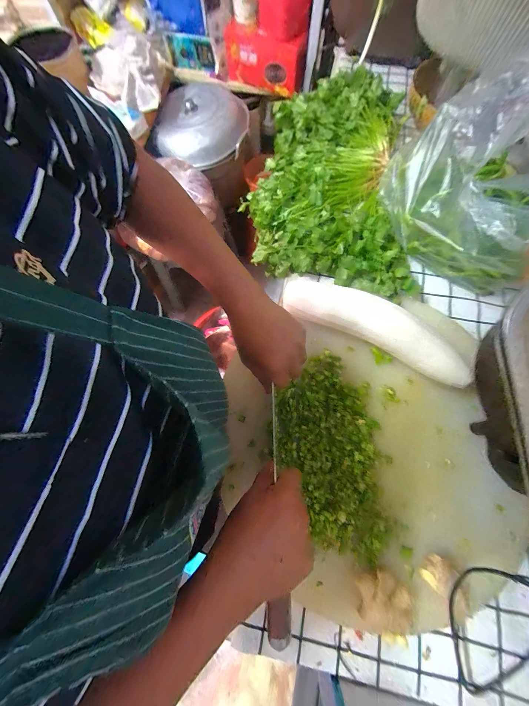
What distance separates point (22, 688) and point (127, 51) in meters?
1.387

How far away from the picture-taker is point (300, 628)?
0.291 meters

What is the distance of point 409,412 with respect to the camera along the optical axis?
14.12 inches

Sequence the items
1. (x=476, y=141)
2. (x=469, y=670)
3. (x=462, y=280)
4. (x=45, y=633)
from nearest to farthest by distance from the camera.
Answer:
(x=45, y=633)
(x=469, y=670)
(x=476, y=141)
(x=462, y=280)

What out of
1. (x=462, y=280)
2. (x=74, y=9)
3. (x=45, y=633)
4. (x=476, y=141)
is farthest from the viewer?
(x=74, y=9)

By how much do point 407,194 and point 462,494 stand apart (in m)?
0.459

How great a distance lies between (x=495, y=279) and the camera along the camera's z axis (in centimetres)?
38.7

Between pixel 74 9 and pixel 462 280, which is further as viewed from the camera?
pixel 74 9

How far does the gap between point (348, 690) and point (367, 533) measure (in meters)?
0.168

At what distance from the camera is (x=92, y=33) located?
93.8 centimetres

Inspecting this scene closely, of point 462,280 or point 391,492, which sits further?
point 462,280

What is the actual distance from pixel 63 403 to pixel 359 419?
0.337 m

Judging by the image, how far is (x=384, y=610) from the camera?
274 mm

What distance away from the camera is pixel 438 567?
284mm

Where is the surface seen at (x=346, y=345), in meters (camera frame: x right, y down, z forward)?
(0.135, -0.013, 0.392)

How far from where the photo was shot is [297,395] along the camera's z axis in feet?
1.180

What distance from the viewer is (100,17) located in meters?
0.927

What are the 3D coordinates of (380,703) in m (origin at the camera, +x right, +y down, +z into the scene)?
(0.138, 0.417, 0.283)

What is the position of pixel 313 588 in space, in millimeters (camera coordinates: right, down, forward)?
(62, 295, 298)

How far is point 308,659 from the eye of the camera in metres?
0.289

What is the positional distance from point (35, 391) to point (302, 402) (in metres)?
0.296

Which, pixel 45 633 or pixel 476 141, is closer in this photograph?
pixel 45 633

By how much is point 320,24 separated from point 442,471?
4.416 ft
